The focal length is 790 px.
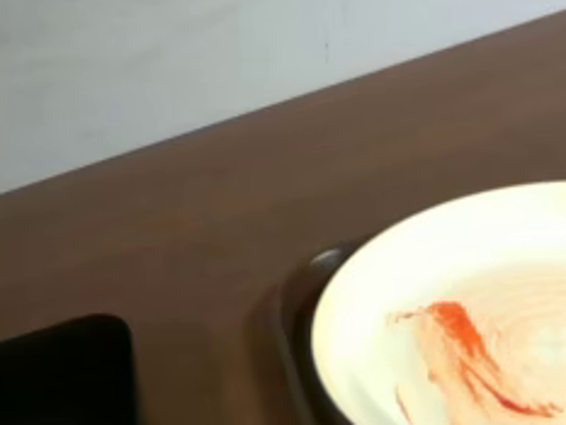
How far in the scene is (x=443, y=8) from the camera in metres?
0.623

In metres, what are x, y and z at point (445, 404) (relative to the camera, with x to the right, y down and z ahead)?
(0.062, 0.075, 0.323)

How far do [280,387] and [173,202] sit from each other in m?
0.206

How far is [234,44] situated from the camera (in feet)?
1.968

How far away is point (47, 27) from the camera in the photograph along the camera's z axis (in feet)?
1.842

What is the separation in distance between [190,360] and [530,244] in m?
0.167

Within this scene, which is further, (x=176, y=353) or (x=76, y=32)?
(x=76, y=32)

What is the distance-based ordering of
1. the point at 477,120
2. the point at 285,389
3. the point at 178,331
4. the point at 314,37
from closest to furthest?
the point at 285,389, the point at 178,331, the point at 477,120, the point at 314,37

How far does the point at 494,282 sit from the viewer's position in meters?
0.380

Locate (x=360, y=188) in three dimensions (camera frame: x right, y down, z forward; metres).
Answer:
(0.043, -0.014, 0.487)

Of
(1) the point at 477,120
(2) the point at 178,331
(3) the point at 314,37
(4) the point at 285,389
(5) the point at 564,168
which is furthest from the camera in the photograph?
(3) the point at 314,37

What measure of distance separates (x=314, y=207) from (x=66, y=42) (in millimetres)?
233

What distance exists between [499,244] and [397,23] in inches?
10.74

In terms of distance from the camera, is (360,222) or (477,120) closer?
(360,222)

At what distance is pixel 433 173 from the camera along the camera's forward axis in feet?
1.580

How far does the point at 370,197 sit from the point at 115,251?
158mm

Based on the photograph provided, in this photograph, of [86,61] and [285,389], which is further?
[86,61]

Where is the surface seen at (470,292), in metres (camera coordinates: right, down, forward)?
(0.082, 0.037, 0.377)

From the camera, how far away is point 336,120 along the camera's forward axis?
0.575 metres

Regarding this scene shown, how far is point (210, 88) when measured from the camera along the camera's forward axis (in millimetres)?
612

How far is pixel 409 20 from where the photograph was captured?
2.041 feet

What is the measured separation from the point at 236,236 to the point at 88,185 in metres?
0.167

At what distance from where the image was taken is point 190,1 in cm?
57.6
